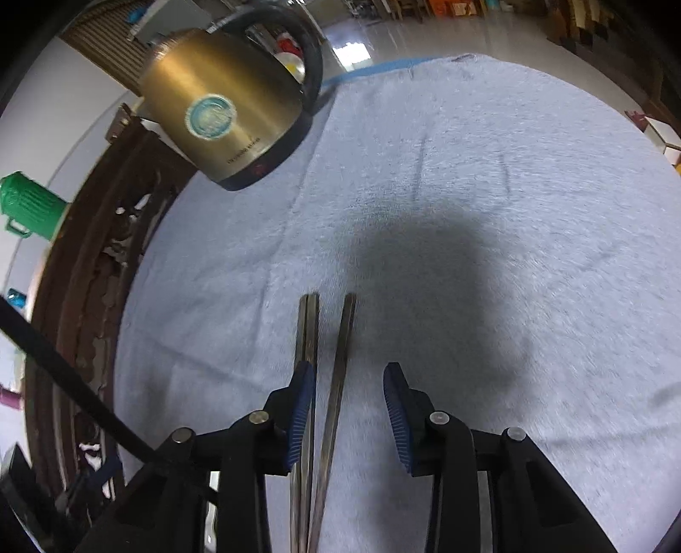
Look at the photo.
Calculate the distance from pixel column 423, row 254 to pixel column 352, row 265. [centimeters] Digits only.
4.9
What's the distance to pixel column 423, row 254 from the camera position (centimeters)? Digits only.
16.0
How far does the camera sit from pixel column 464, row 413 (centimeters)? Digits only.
12.1
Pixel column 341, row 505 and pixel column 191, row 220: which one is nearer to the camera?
pixel column 341, row 505
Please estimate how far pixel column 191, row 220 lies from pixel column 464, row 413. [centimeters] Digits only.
39.9
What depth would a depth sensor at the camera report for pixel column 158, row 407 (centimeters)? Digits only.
23.7
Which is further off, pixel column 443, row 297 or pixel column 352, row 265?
pixel column 352, row 265
